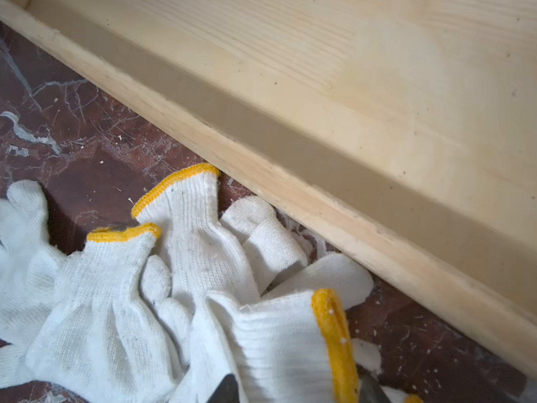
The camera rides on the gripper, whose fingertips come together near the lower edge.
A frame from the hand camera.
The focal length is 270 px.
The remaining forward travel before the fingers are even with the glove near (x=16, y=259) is 5.1 inches.
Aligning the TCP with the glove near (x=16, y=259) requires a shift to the left.
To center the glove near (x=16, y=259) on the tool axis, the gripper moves 9.4 inches to the left and 1.3 inches down.
